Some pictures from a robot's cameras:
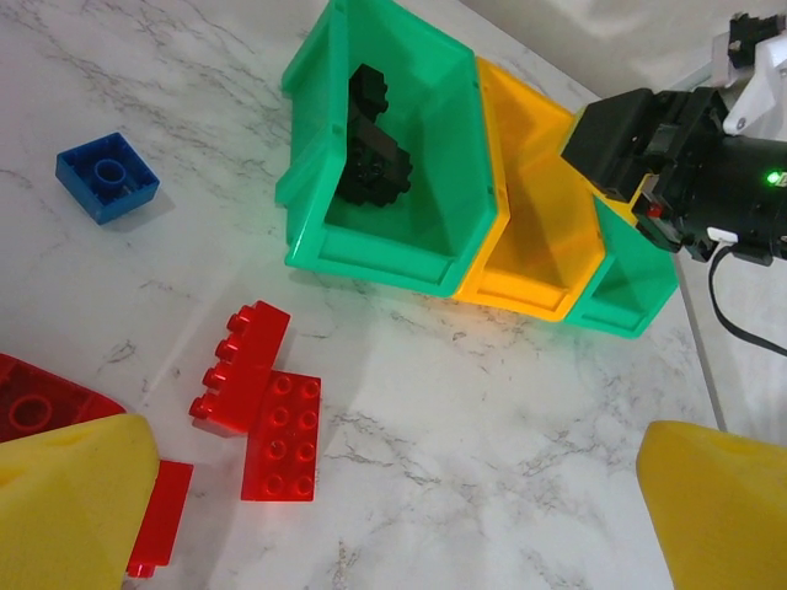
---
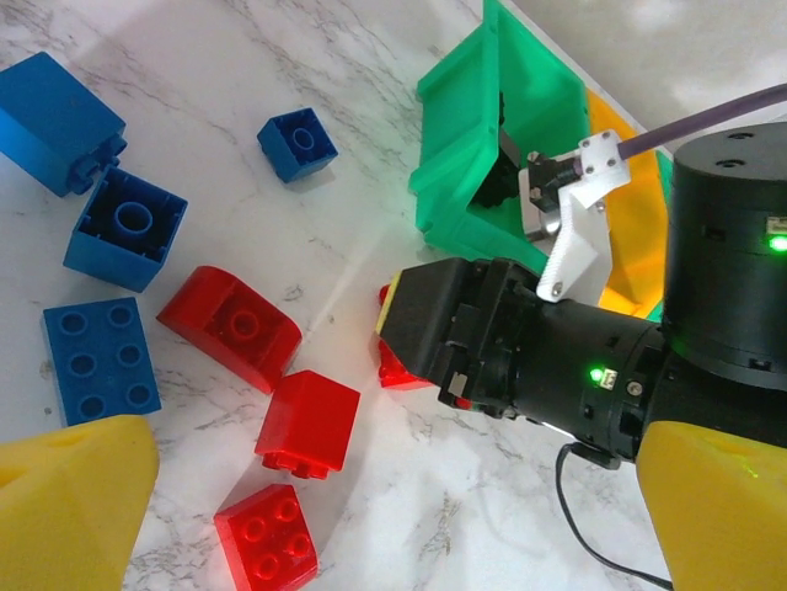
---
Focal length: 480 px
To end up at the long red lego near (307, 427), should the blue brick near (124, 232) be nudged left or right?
right
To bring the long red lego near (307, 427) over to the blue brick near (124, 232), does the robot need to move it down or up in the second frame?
up
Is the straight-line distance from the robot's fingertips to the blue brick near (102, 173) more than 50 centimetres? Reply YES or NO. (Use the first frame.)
NO
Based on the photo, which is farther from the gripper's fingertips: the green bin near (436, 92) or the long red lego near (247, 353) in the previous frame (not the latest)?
green bin
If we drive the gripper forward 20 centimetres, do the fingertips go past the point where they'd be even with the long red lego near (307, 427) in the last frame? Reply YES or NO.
YES
